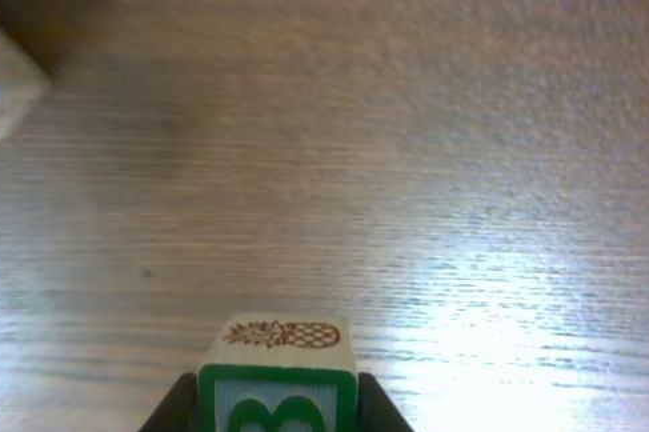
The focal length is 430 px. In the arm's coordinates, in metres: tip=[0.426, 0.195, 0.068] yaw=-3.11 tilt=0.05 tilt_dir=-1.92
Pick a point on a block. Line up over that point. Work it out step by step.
Block: at (276, 372)
Where the gripper would land: (271, 255)
Error right in the image ≈ 0.000 m
Error up in the image ≈ 0.021 m, ignoring height (the point only appears below the landing spot because of the viewpoint)
Image right, in the arm's axes = (cos(yaw), sin(yaw)) = (cos(-3.11), sin(-3.11)) = (-1.000, -0.032)
Image up, in the arm's axes = (-sin(yaw), cos(yaw)) = (0.032, -1.000)
Move = error right · image right + error up · image up = 0.000 · (-1.000, -0.032) + 0.021 · (0.032, -1.000) = (0.001, -0.021) m
New position = tip + move = (0.426, 0.195) + (0.001, -0.021) = (0.427, 0.174) m
Distance to move = √(0.001² + (-0.021)²) = 0.021 m
Lined up to begin with (within 0.02 m)? 0.021 ≥ 0.02, so no
